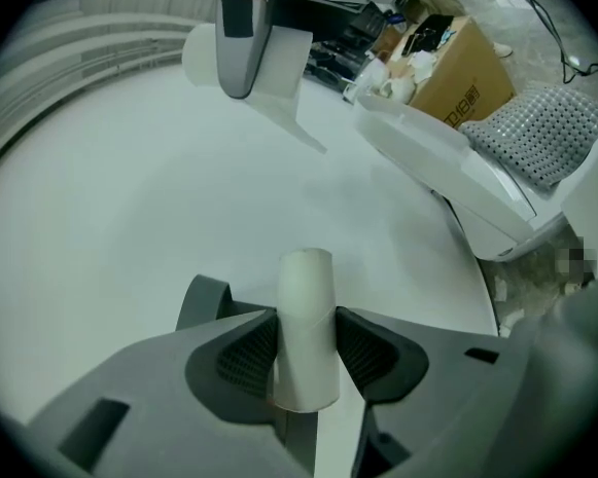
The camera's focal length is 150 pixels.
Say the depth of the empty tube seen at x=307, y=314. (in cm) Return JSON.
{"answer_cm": 10.5}
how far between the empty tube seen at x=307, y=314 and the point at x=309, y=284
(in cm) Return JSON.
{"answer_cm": 2.1}
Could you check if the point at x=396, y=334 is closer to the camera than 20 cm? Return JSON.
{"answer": true}
